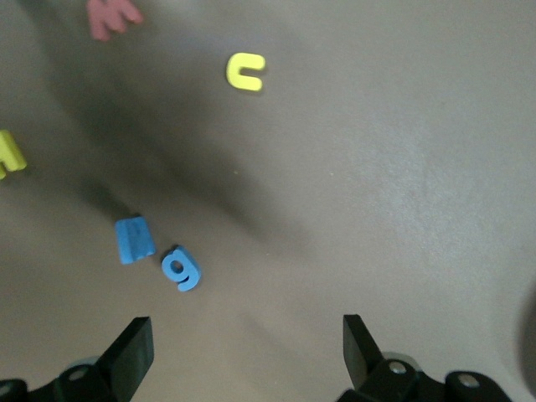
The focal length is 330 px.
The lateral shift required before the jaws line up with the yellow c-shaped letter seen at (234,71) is 1.3 cm to the left.
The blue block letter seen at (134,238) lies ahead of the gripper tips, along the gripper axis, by 7.4 cm.
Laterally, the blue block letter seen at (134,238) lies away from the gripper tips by 8.6 cm to the left.
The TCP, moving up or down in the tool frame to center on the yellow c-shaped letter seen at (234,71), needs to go 14.2 cm up.
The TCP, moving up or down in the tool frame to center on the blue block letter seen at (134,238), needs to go 2.6 cm up.
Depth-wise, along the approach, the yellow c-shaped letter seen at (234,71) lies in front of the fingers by 7.6 cm.
